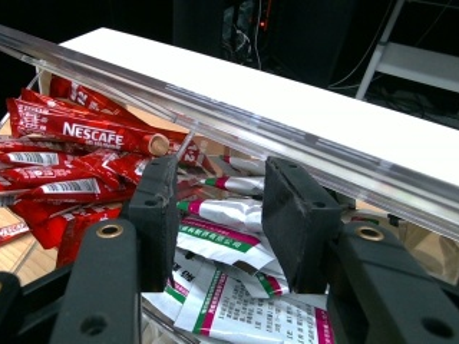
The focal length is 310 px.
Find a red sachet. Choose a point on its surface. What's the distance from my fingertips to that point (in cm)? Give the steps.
Where the fingertips would meet: pixel (220, 190), depth ≈ 11.2 cm
Red sachet: pixel (98, 132), depth ≈ 20.6 cm
Ahead = object depth - fingertip depth = 20.6 - 11.2 = 9.4 cm
Right of the fingertips ≈ -7.3 cm
Down from the fingertips ≈ -3.2 cm
Distance = sqrt(ahead^2 + right^2 + down^2) = sqrt(9.4^2 + (-7.3)^2 + (-3.2)^2) = 12.3 cm
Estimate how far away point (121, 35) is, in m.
0.241
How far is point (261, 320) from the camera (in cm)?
13.5
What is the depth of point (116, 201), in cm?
19.5
